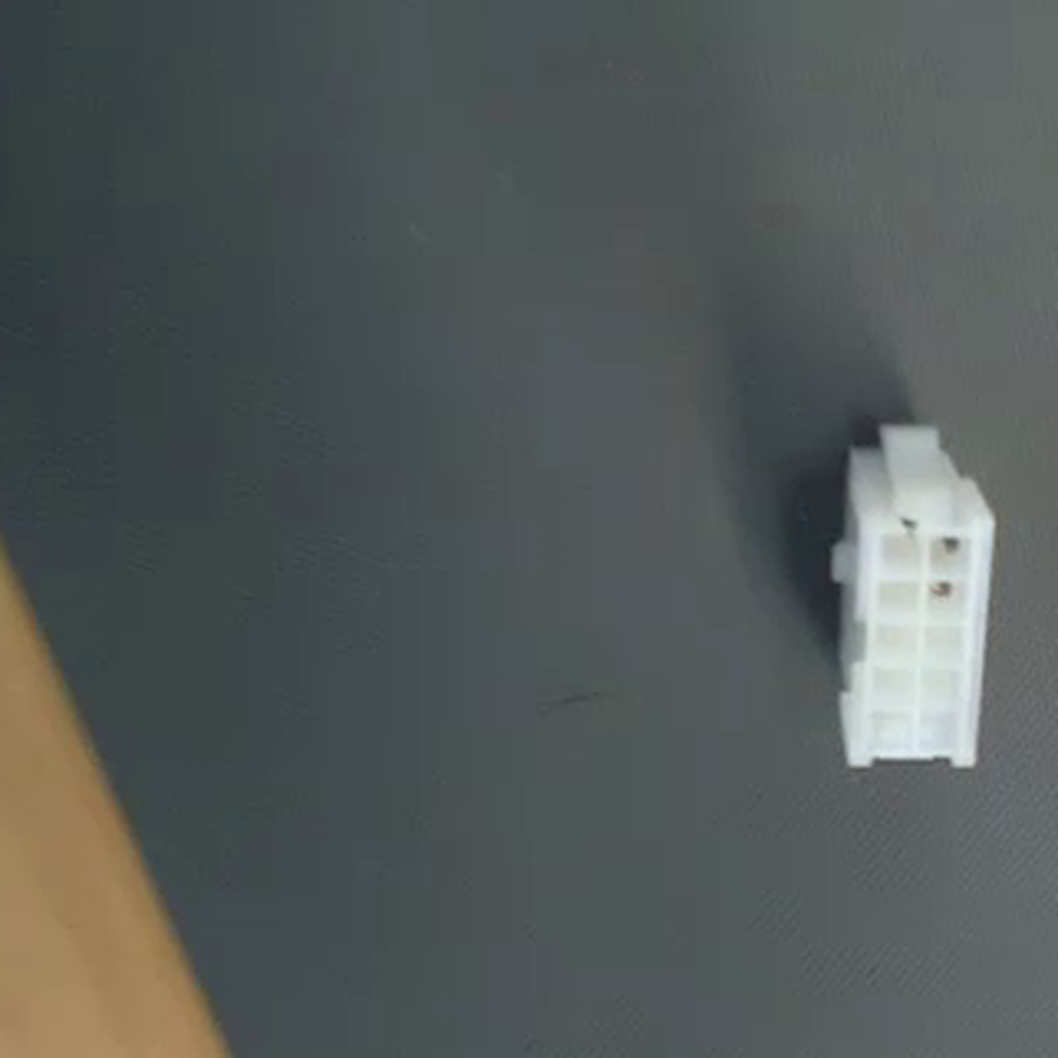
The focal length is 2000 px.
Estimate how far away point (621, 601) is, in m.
0.198
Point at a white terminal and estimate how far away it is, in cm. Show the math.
Pixel: (917, 608)
Opposite edges: (912, 426), (912, 759)
Size in the image = 759 - 426 = 333 px
True size: about 3.2 cm
Depth = focal length * true size / size in the image = 2000 * 3.2 / 333 = 19.2 cm
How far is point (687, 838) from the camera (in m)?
0.209
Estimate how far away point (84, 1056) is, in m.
0.215
